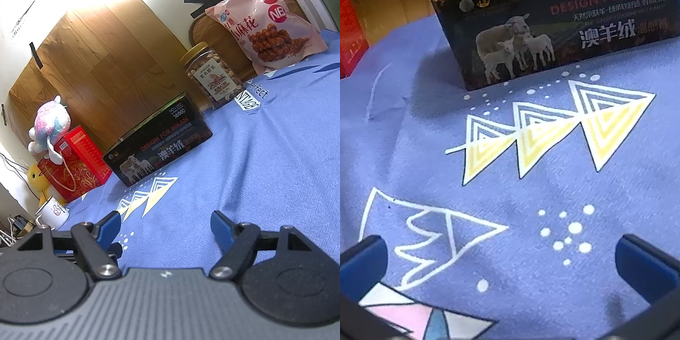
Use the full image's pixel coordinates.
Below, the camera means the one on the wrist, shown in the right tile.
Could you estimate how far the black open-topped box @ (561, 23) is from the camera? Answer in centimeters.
26.5 centimeters from the camera.
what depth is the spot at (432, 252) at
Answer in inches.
7.6 inches from the camera.
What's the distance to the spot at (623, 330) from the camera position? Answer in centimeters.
Around 6.5 centimeters.
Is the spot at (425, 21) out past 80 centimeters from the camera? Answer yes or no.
no
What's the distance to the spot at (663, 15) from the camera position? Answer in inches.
Approximately 10.5 inches.
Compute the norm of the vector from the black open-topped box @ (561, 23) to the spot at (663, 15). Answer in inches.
roughly 3.6 inches
